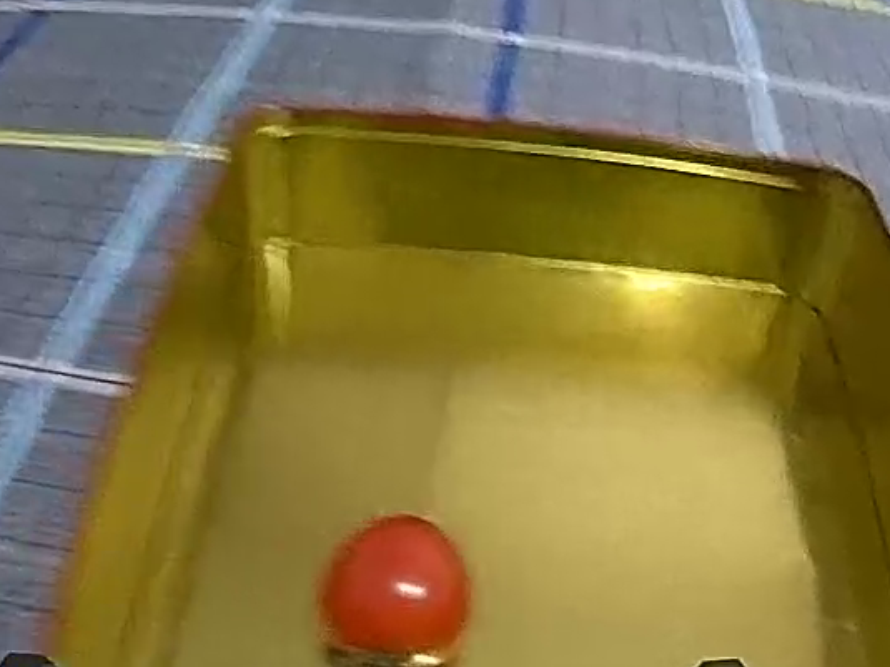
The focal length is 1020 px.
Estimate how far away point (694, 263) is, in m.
0.289
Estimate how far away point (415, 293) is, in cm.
28.7
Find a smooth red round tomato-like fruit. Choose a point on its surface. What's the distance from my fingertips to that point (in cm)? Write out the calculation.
Where the fingertips would meet: pixel (365, 663), depth ≈ 13.1 cm
Smooth red round tomato-like fruit: pixel (396, 591), depth ≈ 19.4 cm
Ahead = object depth − fingertip depth = 19.4 − 13.1 = 6.3 cm
Right of the fingertips ≈ 0.6 cm
Down from the fingertips ≈ 0.3 cm
Straight-line distance = √(ahead² + right² + down²) = √(6.3² + 0.6² + 0.3²) = 6.3 cm
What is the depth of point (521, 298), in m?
0.287
